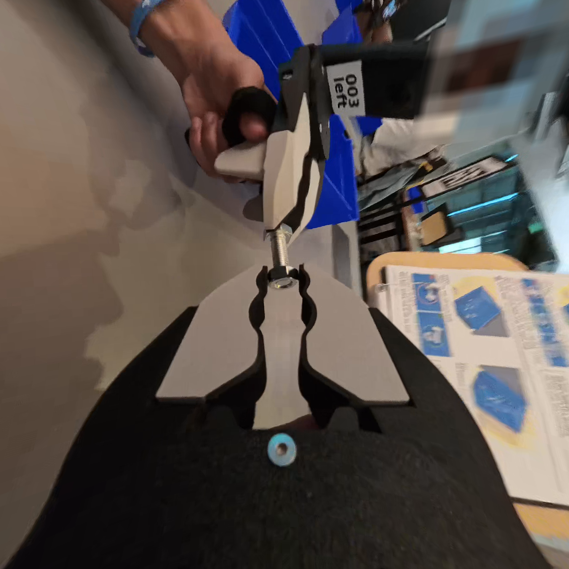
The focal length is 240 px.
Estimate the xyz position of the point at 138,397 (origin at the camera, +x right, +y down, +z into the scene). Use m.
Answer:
(-0.038, 0.030, 0.062)

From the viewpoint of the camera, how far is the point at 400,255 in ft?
1.295

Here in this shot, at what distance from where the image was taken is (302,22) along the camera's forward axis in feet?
2.092

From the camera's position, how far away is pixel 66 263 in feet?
0.568

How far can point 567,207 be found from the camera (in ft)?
13.143

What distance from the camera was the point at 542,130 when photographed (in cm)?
435.1

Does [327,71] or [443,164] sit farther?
[443,164]

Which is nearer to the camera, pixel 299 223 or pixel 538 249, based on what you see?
pixel 299 223

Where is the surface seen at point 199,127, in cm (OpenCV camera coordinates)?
(-7.1, -13.1, 19.9)

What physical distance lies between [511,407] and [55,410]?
45.4 cm

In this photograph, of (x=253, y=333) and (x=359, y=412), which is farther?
(x=253, y=333)

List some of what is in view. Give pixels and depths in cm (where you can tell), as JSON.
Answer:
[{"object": "printed sheet", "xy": [461, 338], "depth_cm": 33.1}, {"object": "nut", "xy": [281, 281], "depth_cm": 13.3}, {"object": "thread", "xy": [280, 249]}]

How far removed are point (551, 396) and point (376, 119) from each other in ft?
2.958

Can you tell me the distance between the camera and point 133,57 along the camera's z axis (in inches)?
9.65

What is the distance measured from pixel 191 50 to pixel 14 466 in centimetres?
31.7

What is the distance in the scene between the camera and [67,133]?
18.8 cm

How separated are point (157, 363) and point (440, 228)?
2.966 metres

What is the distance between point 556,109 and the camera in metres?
4.052
